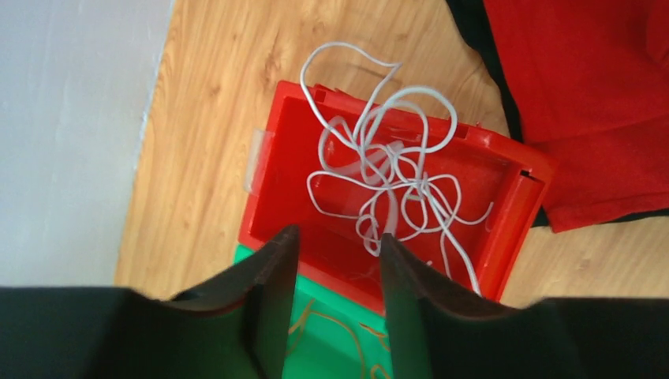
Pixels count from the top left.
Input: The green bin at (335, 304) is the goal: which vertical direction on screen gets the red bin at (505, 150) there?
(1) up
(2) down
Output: (2)
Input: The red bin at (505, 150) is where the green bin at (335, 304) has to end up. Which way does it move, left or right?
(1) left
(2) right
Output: (2)
